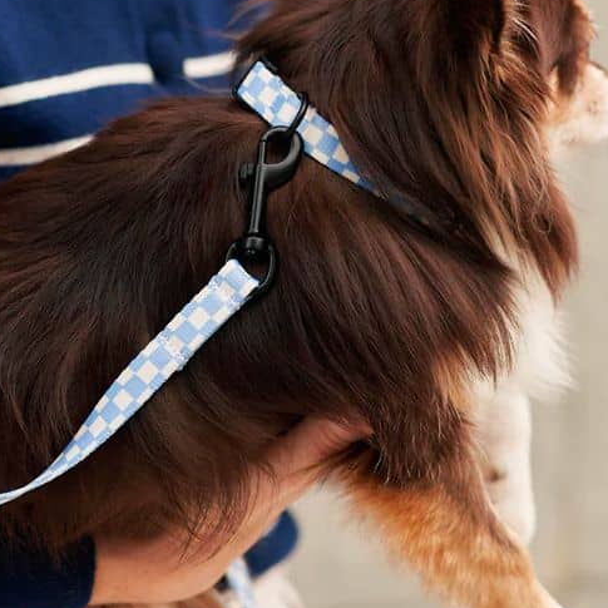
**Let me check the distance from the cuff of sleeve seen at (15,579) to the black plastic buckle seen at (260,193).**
~0.187m.

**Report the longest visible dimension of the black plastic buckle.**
~0.084m.

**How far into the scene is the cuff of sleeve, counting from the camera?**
~0.790m.

